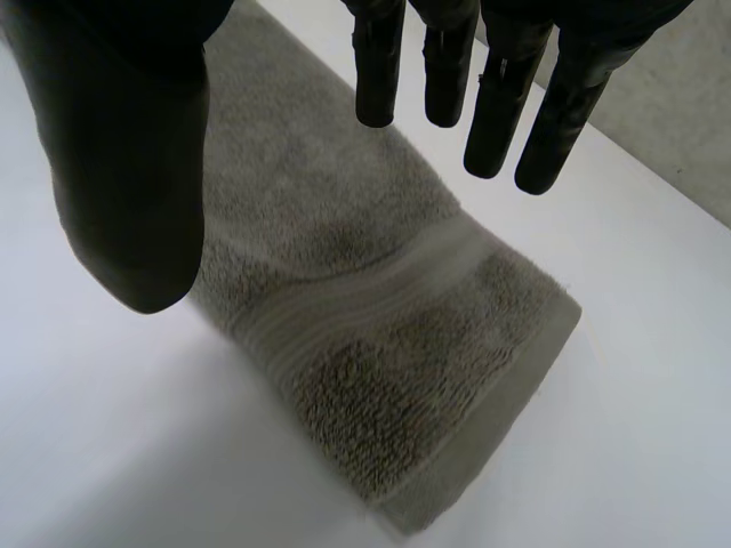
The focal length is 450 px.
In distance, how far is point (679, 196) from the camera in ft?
1.80

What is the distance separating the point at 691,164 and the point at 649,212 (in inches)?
5.50

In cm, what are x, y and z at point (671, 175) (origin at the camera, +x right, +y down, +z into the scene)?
(39.9, -12.3, 57.5)

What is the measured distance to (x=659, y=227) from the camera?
0.47 metres

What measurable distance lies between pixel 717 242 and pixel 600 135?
7.37 inches

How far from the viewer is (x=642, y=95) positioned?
21.95 inches

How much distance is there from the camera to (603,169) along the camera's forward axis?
1.692 ft

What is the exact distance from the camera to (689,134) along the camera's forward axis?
0.55 metres

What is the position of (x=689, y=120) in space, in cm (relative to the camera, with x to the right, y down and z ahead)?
(39.8, -18.2, 54.1)

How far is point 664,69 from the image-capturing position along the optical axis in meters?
0.53

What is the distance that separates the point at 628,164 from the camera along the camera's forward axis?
55.1cm

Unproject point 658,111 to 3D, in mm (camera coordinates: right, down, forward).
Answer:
(370, -198, 555)

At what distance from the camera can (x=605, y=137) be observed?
58.3 centimetres

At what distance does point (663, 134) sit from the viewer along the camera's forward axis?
1.843 feet
